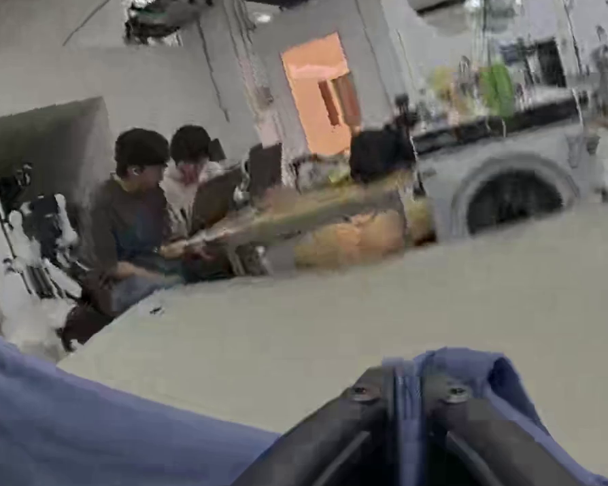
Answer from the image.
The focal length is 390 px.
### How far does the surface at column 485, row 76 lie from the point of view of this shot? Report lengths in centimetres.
105.2 centimetres

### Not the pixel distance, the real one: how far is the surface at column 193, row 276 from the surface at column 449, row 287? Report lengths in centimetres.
120.7 centimetres

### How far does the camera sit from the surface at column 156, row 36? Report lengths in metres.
5.670 metres

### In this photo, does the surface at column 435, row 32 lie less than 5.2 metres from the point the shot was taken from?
no

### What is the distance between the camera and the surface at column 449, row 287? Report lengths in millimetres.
769 millimetres

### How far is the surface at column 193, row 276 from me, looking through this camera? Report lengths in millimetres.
1680 millimetres

